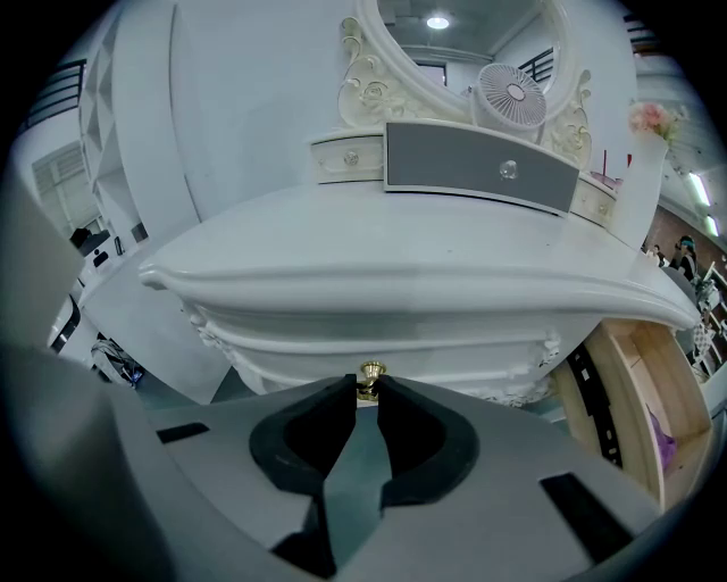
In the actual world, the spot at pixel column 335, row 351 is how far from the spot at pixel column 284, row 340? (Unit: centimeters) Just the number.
3.8
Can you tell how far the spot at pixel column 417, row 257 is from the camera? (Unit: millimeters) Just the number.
64
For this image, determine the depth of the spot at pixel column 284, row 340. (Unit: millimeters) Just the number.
113
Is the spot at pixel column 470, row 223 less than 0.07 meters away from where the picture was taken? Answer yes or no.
No.
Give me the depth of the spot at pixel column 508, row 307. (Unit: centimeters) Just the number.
7.3
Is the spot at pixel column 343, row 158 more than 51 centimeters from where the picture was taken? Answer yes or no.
No.
